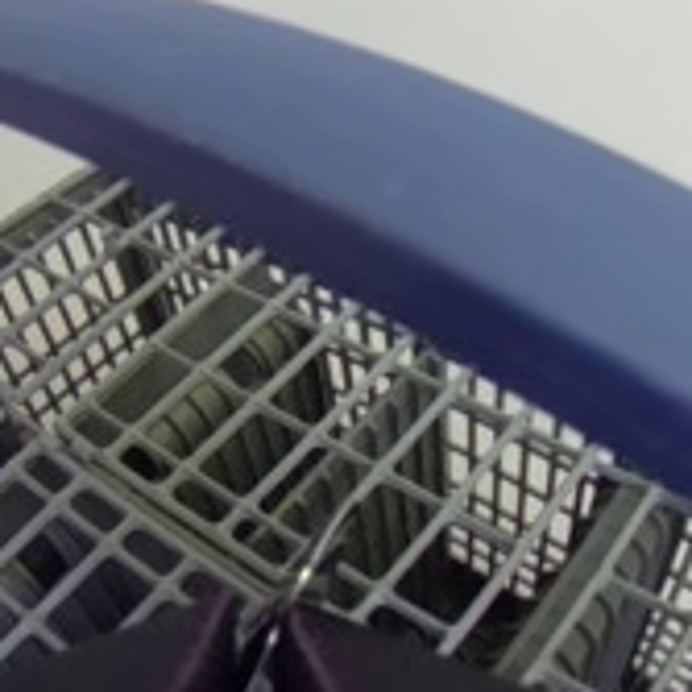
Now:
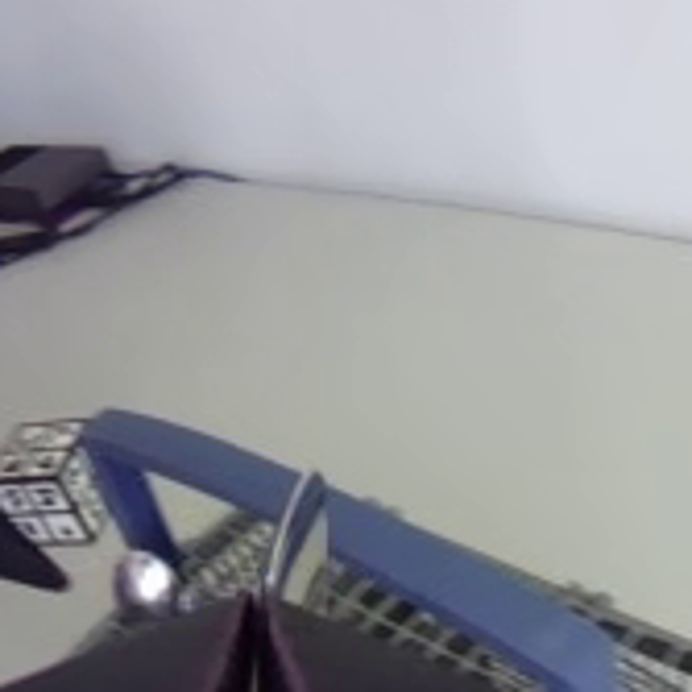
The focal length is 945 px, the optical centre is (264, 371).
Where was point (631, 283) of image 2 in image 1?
[576, 6]
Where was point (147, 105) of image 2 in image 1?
out of view
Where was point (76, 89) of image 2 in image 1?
out of view
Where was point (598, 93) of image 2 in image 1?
out of view
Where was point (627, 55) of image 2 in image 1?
out of view
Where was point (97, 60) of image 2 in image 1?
out of view
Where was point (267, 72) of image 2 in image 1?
out of view
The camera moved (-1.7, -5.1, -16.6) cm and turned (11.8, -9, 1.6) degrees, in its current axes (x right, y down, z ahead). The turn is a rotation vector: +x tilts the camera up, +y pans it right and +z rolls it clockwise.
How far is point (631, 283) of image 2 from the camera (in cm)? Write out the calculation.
Same point in image 1: (576, 6)
Lens distortion: too large to triangulate
Estimated depth ≈ 67.1 cm
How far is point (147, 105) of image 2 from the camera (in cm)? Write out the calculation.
Same point in image 1: out of view, so can't triangulate
Estimated depth ≈ 111.2 cm
